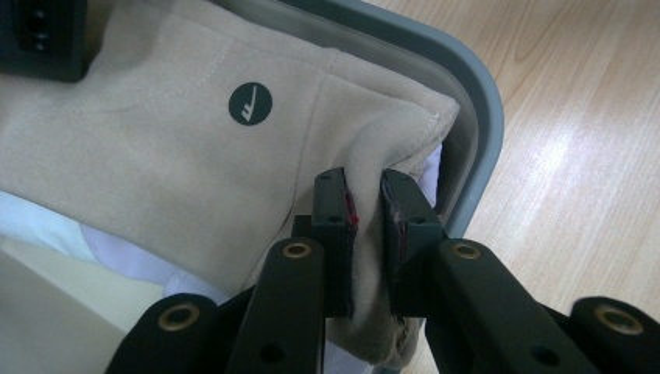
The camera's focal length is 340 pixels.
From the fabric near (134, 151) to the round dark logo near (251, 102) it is 47 mm.
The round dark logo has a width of 17 mm.
